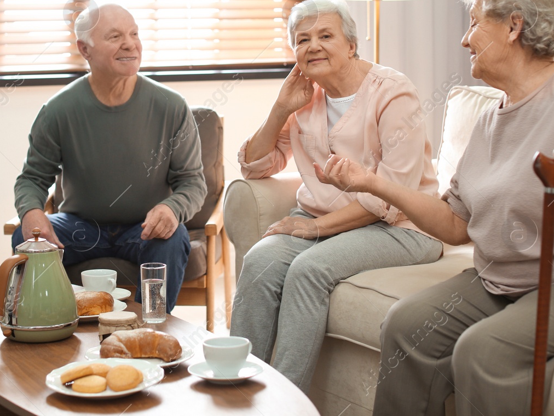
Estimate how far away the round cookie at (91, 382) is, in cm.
123.4
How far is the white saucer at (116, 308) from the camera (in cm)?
170.2
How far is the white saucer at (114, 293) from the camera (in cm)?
180.1
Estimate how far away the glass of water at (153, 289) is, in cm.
157.4
